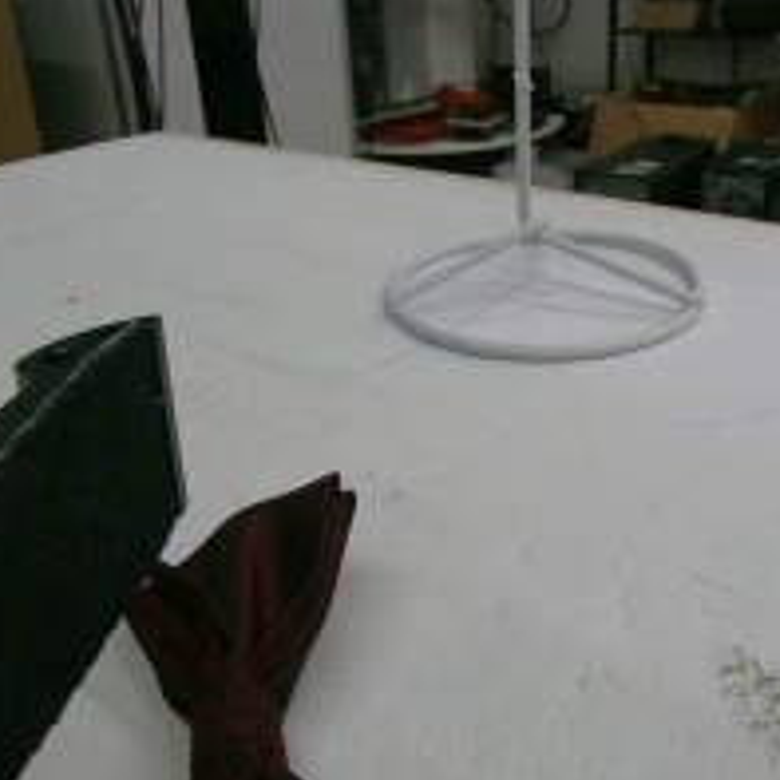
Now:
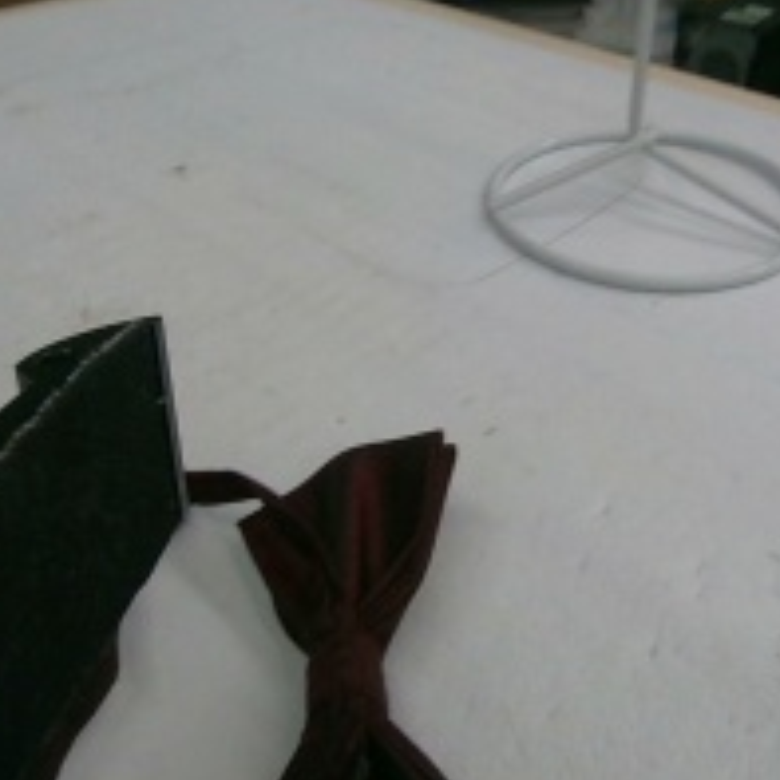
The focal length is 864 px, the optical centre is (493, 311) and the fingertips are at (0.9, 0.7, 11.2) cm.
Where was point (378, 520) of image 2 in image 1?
[272, 571]
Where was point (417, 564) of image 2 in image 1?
[315, 607]
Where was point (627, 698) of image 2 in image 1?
[557, 731]
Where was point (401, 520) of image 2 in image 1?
[297, 567]
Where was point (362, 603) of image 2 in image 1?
[254, 652]
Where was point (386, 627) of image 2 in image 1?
[283, 678]
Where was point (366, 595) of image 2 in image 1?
[259, 644]
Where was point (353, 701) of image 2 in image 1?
[242, 748]
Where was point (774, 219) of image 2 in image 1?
[667, 288]
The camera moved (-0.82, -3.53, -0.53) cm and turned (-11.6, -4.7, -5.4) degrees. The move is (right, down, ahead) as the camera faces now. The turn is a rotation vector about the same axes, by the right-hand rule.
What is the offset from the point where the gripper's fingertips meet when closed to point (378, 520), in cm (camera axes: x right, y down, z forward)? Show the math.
Match in image 1: (272, 571)
Lens distortion: small
With the camera's turn undone = (272, 571) rotated by (11.6, 4.7, 5.4) degrees = (339, 369)
Disparity in y = 369 - 520 = -151 px
Pixels from centre = 369 - 311 = 58 px
Depth = (focal length * move down - pixels from centre * move ahead) / disparity = (864 * (-3.53) - 58 * (-0.53)) / (-151) = (-3049.92 - (-30.74)) / (-151) = -3019.18 / (-151) = 20.0 cm
Right of the camera = (x - centre x) * depth / focal length = (378 - 493) * 20.0 / 864 = -2.7 cm
Down from the camera = (y - centre y) * depth / focal length = (520 - 311) * 20.0 / 864 = 4.8 cm
Offset = (right, down, depth) - fingertips = (-2.7, 4.8, 20.0) - (0.9, 0.7, 11.2) = (-3.6, 4.1, 8.8) cm
Would the fingertips close on that exact spot? no
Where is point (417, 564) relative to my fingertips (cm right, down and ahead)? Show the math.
Match in image 1: (315, 607)
Lens distortion: small
With the camera's turn undone = (315, 607) rotated by (11.6, 4.7, 5.4) degrees = (377, 406)
Disparity in y = 406 - 564 = -158 px
Pixels from centre = 406 - 311 = 95 px
Depth = (focal length * move down - pixels from centre * move ahead) / disparity = (864 * (-3.53) - 95 * (-0.53)) / (-158) = (-3049.92 - (-50.35)) / (-158) = -2999.57 / (-158) = 19.0 cm
Right of the camera = (x - centre x) * depth / focal length = (417 - 493) * 19.0 / 864 = -1.7 cm
Down from the camera = (y - centre y) * depth / focal length = (564 - 311) * 19.0 / 864 = 5.6 cm
Offset = (right, down, depth) - fingertips = (-1.7, 5.6, 19.0) - (0.9, 0.7, 11.2) = (-2.6, 4.9, 7.8) cm
Would the fingertips close on that exact spot? no
